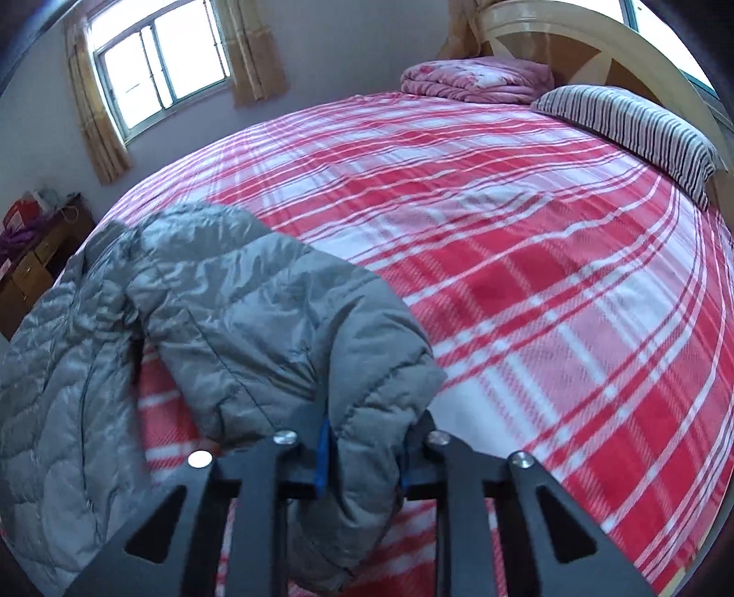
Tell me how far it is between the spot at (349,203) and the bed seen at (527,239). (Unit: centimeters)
17.0 cm.
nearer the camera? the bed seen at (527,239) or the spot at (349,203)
The bed seen at (527,239).
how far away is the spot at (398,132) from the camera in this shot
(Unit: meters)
0.424 m.
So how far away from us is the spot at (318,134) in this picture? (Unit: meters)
0.518 m.
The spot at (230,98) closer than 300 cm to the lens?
Yes.
